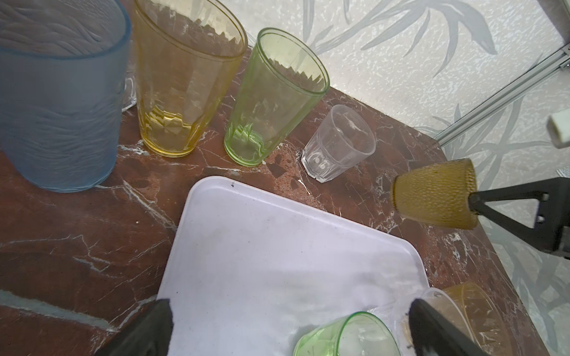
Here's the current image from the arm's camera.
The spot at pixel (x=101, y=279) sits 191 millimetres from the camera.
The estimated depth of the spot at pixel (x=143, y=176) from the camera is 245 millimetres.
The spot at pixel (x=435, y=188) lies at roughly 291 millimetres from the camera.
